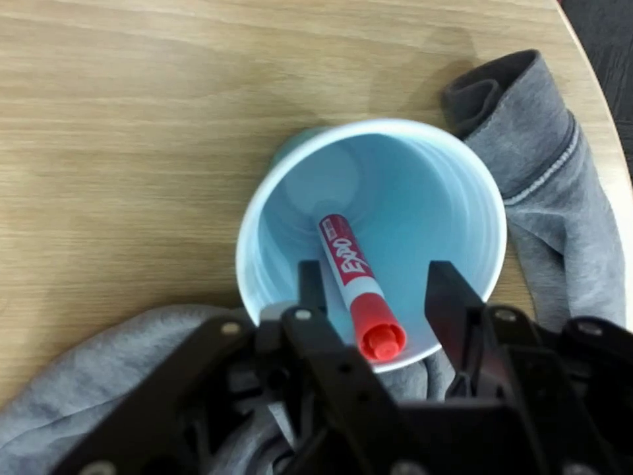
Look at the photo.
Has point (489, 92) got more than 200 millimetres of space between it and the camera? yes
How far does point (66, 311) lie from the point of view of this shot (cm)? 28.4 centimetres
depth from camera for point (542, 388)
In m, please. 0.094 metres
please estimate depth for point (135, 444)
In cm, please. 8.1 centimetres
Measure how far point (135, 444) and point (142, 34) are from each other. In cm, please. 22.1 centimetres
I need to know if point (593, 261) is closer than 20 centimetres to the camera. no
